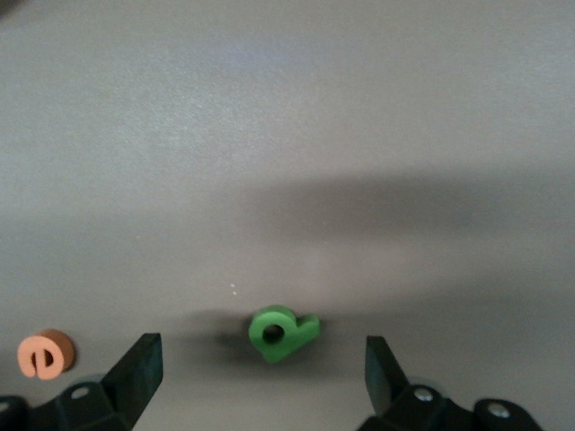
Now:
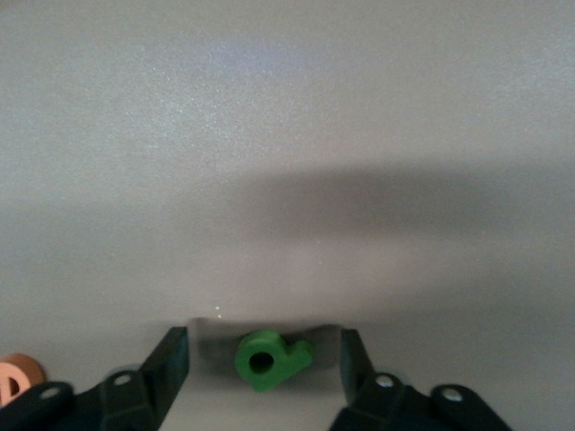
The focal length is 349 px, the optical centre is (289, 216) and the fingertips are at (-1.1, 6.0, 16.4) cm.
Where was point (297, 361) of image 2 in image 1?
[306, 332]
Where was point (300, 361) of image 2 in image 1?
[309, 332]
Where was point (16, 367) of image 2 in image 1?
[50, 341]
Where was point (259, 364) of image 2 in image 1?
[271, 335]
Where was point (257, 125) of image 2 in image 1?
[269, 118]
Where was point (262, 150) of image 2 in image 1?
[274, 142]
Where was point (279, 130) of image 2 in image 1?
[289, 122]
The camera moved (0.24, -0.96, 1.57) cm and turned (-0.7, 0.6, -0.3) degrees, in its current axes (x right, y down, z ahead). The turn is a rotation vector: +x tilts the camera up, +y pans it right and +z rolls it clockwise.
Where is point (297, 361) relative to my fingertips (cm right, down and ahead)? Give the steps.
Same point in image 1: (306, 332)
Lens distortion: small
Without the rotation = (306, 332) rotated by (0.7, -0.6, 0.3) degrees = (302, 327)
Shift in y = 327 - 361 = -34 px
Pixels from centre = 327 - 216 = 111 px
Depth = (focal length * move down - pixels from centre * move ahead) / shift = (349 * (-0.96) - 111 * 1.57) / (-34) = (-335.04 - 174.27) / (-34) = -509.31 / (-34) = 15.0 cm
Right of the camera = (x - centre x) * depth / focal length = (297 - 289) * 15.0 / 349 = 0.3 cm
Down from the camera = (y - centre y) * depth / focal length = (361 - 216) * 15.0 / 349 = 6.2 cm
From the fingertips = (right, down, depth) - fingertips = (0.3, 6.2, 15.0) - (-1.1, 6.0, 16.4) = (1.4, 0.2, -1.4) cm
Between the fingers? yes
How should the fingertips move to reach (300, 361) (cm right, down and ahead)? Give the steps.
Same point in image 1: (309, 332)
Lens distortion: small
Without the rotation = (309, 332) rotated by (0.7, -0.6, 0.3) degrees = (305, 327)
Shift in y = 327 - 361 = -34 px
Pixels from centre = 327 - 216 = 111 px
Depth = (focal length * move down - pixels from centre * move ahead) / shift = (349 * (-0.96) - 111 * 1.57) / (-34) = (-335.04 - 174.27) / (-34) = -509.31 / (-34) = 15.0 cm
Right of the camera = (x - centre x) * depth / focal length = (300 - 289) * 15.0 / 349 = 0.5 cm
Down from the camera = (y - centre y) * depth / focal length = (361 - 216) * 15.0 / 349 = 6.2 cm
From the fingertips = (right, down, depth) - fingertips = (0.5, 6.2, 15.0) - (-1.1, 6.0, 16.4) = (1.6, 0.2, -1.4) cm
Between the fingers? yes
